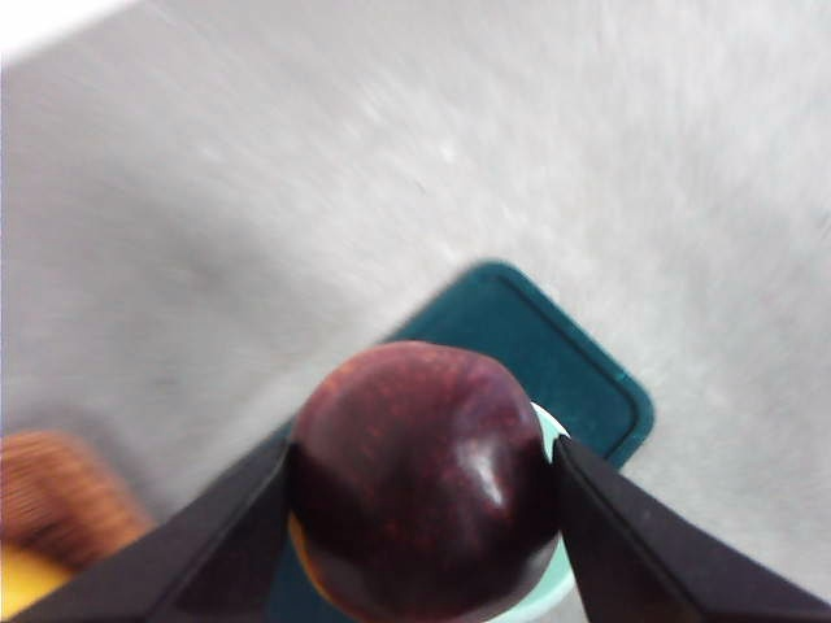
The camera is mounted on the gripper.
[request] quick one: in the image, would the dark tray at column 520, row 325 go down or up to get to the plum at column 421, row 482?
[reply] Down.
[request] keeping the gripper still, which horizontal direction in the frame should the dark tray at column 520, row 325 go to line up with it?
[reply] Left.
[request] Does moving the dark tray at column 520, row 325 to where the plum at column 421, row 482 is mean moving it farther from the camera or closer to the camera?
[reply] Closer.
